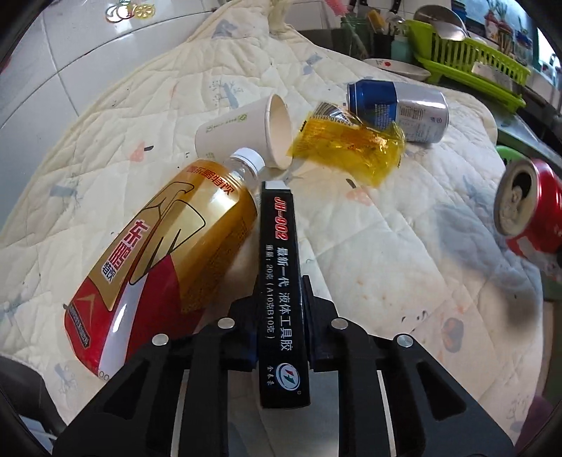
Along the camera's viewing axis, the black glue box @ [279, 281] is 3.6in out.
A grasp on the black glue box @ [279, 281] requires a jaw opening of about 0.7in.
